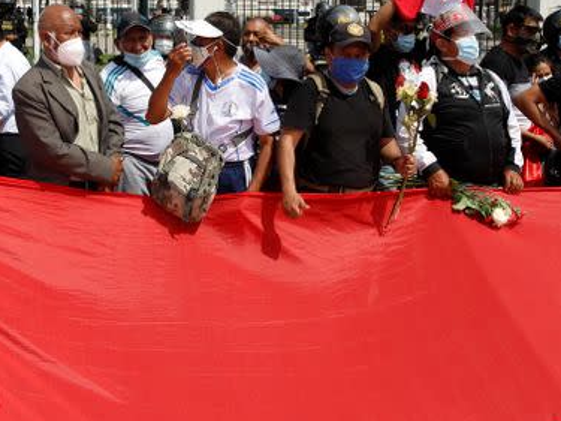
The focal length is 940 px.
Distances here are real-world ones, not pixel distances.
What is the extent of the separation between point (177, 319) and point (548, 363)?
1.66m

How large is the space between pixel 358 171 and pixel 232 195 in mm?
738

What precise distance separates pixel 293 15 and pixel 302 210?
40.3ft

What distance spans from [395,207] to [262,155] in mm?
815

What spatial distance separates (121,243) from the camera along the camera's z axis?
4.29 m

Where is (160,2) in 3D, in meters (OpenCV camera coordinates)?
(-1.95, -3.40, 15.10)

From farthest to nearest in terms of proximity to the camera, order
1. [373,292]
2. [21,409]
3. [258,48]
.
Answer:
[258,48]
[373,292]
[21,409]

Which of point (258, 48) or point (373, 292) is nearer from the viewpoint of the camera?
point (373, 292)

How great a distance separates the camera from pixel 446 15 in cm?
509

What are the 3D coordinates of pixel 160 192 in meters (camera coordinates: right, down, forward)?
(-0.55, -0.08, 4.32)

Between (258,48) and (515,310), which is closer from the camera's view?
(515,310)

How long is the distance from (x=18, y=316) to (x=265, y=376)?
3.55ft

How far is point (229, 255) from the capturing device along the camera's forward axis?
4382 mm

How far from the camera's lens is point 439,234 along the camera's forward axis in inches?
182

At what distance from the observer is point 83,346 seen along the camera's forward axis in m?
3.98

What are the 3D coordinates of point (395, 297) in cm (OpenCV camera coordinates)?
(52, 39, 441)

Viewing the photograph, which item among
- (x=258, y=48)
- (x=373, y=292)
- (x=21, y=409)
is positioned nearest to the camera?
(x=21, y=409)

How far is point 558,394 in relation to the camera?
169 inches

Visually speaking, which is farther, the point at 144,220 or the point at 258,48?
the point at 258,48

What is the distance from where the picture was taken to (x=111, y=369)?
395 cm

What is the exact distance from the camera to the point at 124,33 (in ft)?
18.1

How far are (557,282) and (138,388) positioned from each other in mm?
2061

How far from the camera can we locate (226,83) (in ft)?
16.6
